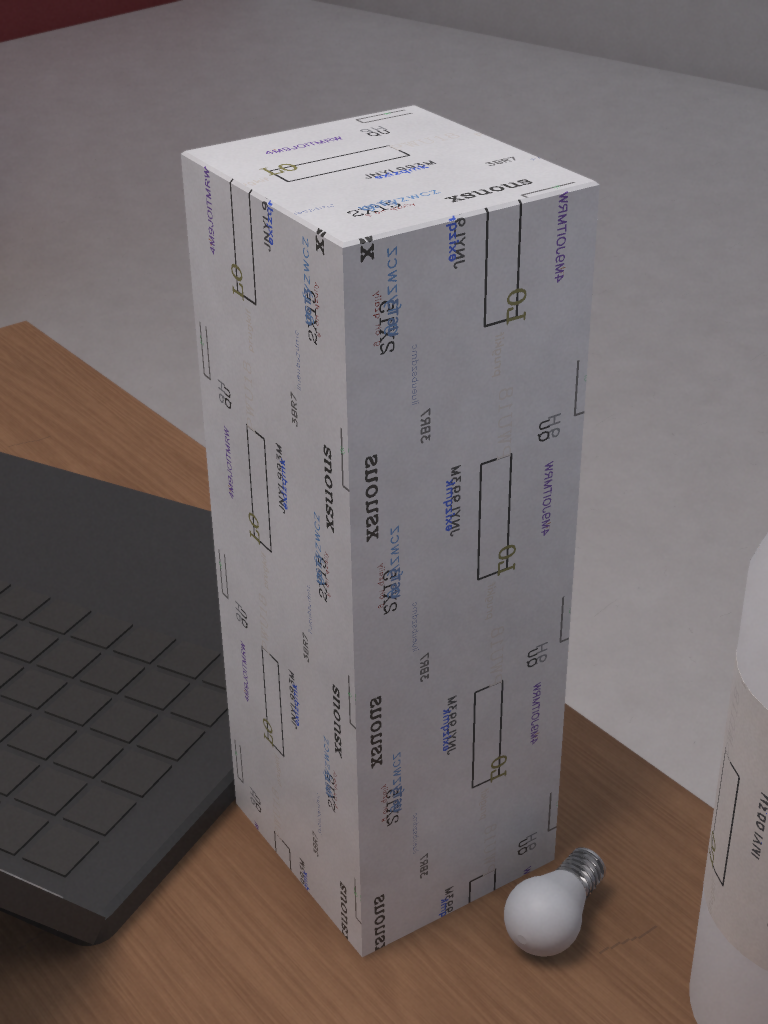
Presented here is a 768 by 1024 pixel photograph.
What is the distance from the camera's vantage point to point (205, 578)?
22.10 inches

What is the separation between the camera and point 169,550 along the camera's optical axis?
57.8 cm

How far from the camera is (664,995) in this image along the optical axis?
0.405m

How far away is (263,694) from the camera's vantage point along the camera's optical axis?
0.422 m

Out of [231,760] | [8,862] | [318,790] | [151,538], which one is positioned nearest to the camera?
[318,790]

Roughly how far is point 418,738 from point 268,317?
0.119 metres

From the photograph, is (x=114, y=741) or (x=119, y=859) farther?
(x=114, y=741)

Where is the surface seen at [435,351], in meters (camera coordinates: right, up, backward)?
(0.012, 0.036, -0.332)

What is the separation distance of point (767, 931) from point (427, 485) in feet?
0.446

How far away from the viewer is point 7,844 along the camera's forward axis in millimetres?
440

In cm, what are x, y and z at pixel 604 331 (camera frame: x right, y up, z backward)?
(36.0, 29.4, -239.6)

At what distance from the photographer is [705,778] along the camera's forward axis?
1.479 meters

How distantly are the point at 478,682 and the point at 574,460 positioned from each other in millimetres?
65

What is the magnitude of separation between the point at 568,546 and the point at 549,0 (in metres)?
3.786

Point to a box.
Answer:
(393,497)

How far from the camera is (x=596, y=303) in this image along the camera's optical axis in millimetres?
2493

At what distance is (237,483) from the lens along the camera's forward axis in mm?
391

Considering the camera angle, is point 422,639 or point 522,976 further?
point 522,976
